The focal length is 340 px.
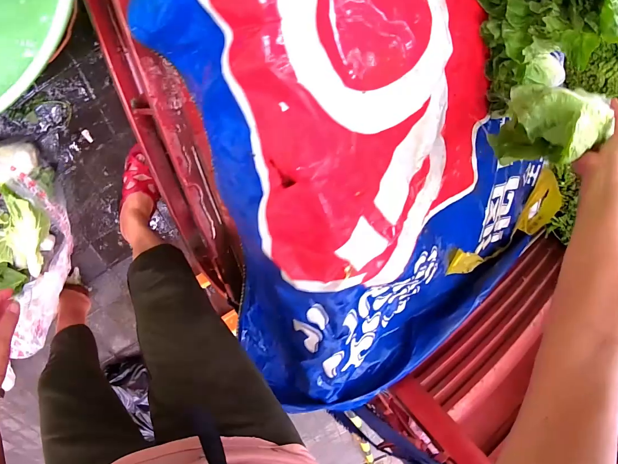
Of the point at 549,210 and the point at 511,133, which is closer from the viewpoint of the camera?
the point at 511,133

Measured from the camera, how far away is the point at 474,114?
1.438ft

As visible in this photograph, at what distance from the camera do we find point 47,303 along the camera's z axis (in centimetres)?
54.4

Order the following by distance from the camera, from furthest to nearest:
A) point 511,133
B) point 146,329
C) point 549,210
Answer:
point 549,210
point 146,329
point 511,133

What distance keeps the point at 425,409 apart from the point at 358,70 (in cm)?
53.0

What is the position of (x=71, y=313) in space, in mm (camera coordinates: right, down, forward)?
(-583, 191, 678)

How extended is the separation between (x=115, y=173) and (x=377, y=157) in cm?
64.6

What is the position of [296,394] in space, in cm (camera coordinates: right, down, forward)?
(-1.7, 29.7, 57.7)

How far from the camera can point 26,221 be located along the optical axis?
1.860 feet

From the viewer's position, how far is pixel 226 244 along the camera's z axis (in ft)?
2.155

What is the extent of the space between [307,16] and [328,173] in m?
0.140

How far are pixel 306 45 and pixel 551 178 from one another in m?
0.702

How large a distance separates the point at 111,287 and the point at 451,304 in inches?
34.48

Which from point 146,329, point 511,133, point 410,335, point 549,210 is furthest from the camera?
point 549,210

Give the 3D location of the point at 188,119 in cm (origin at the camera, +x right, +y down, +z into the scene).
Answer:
(-18.1, -17.9, 48.6)

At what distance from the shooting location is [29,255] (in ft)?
1.985

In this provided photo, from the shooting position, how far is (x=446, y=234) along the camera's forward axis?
55.2cm

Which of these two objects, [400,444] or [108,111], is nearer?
[400,444]

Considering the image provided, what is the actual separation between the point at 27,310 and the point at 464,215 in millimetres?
972

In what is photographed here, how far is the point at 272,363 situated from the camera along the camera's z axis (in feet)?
1.943

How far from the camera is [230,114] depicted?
0.347m

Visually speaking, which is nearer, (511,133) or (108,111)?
(511,133)

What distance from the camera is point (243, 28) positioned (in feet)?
0.780
